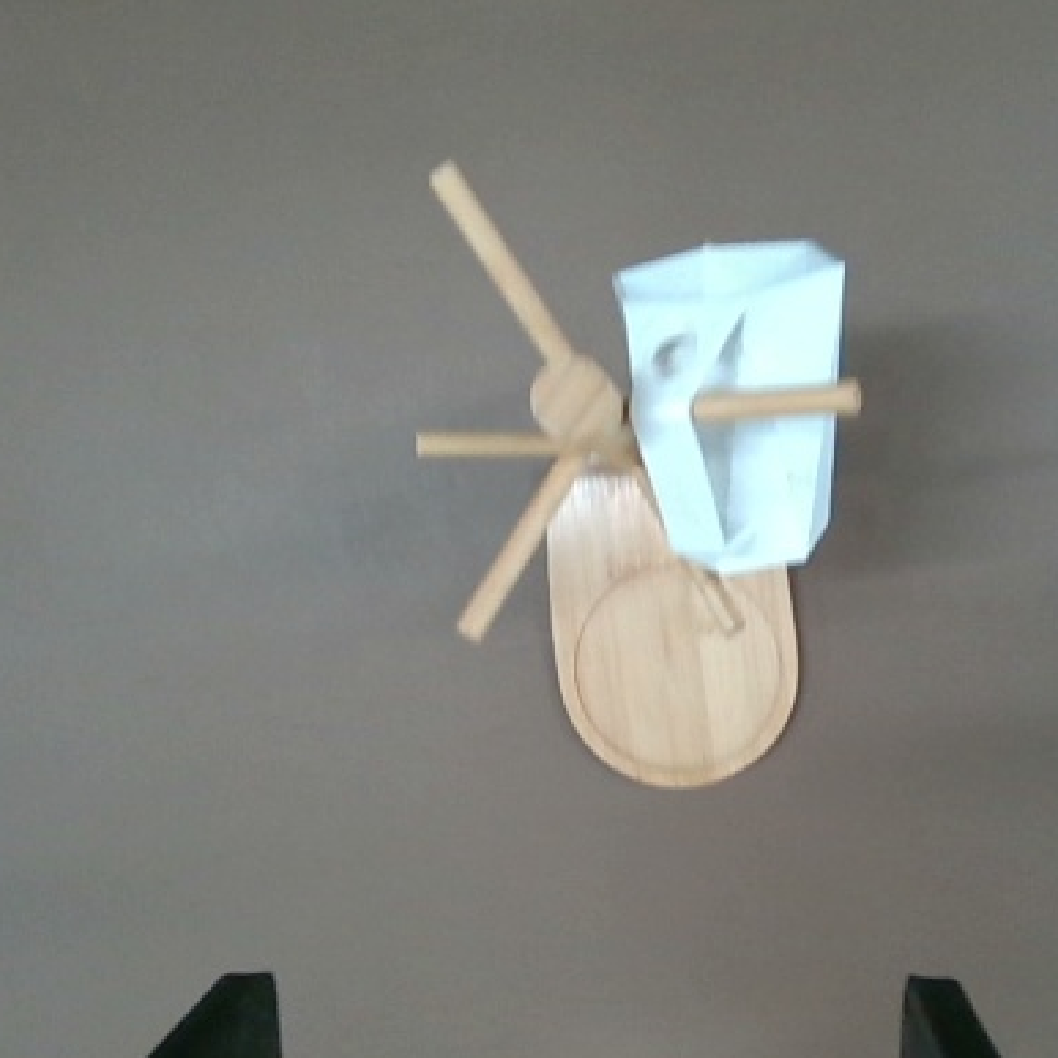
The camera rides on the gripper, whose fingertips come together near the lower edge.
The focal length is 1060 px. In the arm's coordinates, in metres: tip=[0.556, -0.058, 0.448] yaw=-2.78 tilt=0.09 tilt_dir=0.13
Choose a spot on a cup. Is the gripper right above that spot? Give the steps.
Cup: at (728, 384)
Spot straight below the gripper: (707, 697)
Offset right in the picture ≈ 0.019 m
Offset up in the picture ≈ 0.132 m
Picture right, in the arm's axes = (cos(yaw), sin(yaw)) = (cos(-2.78), sin(-2.78)) = (-0.935, -0.354)
Picture up, in the arm's axes = (-sin(yaw), cos(yaw)) = (0.354, -0.935)
Move = offset right * picture right + offset up * picture up = 0.019 * (-0.935, -0.354) + 0.132 * (0.354, -0.935) = (0.029, -0.130) m
Target = tip + move = (0.556, -0.058) + (0.029, -0.130) = (0.585, -0.188) m
Distance to move = sqrt(0.029^2 + (-0.130)^2) = 0.133 m
Lined up (within 0.02 m)? 0.133 >= 0.02, so no
